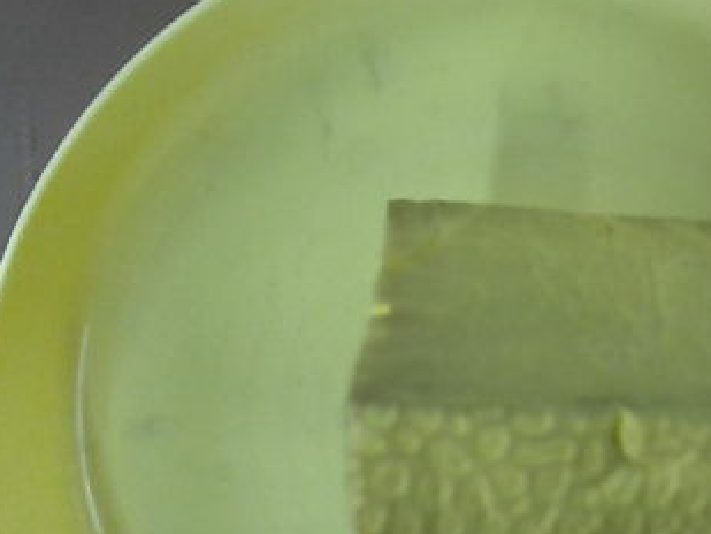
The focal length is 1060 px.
How far does the camera sit from the plate at (210, 351), in millimeters? Answer in a sentence.
The plate at (210, 351) sits 199 mm from the camera.
Depth to the surface at (88, 304), please. Give it in millimeters. Answer in a sentence.
Measured from the camera, the surface at (88, 304) is 195 mm away.
What's the distance to the surface at (60, 521) from the camera position, in millimeters? Answer in a sentence.
The camera is separated from the surface at (60, 521) by 201 mm.
